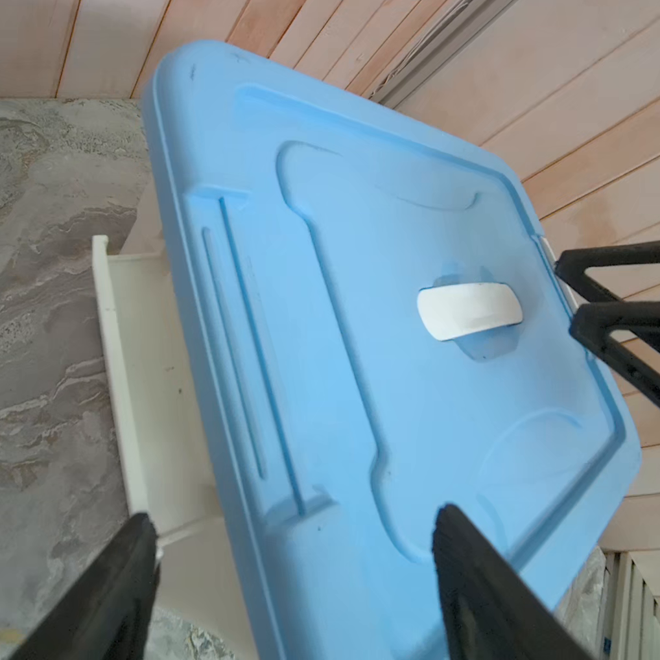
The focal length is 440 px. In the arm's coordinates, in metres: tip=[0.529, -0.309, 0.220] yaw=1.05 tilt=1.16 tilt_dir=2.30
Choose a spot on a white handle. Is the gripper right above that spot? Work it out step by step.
White handle: pixel (471, 308)
Where the gripper would land: (65, 572)
Error right in the image: about 0.135 m
Error up in the image: about 0.109 m
Image right, in the arm's axes = (cos(yaw), sin(yaw)) = (cos(1.05), sin(1.05)) = (0.498, 0.867)
Image up, in the arm's axes = (-sin(yaw), cos(yaw)) = (-0.867, 0.498)
Move = error right * image right + error up * image up = 0.135 * (0.498, 0.867) + 0.109 * (-0.867, 0.498) = (-0.027, 0.171) m
Target = tip + move = (0.529, -0.309) + (-0.027, 0.171) = (0.502, -0.138) m
Length of the move = sqrt((-0.027)^2 + 0.171^2) = 0.173 m
Lined up (within 0.02 m)? 0.173 >= 0.02, so no
